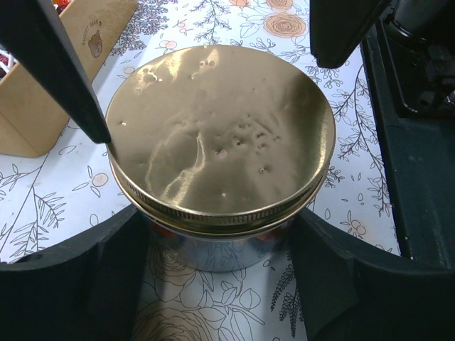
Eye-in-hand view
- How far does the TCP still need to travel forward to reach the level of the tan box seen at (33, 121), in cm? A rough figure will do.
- The fingertips would come level with the tan box seen at (33, 121) after a forward move of 4 cm.
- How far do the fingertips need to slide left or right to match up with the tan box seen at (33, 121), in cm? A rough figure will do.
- The sideways correction needed to align the end effector with the tan box seen at (33, 121) is 11 cm left.
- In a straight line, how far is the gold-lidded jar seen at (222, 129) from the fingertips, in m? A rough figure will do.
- From the fingertips, the distance to the gold-lidded jar seen at (222, 129) comes to 0.06 m.
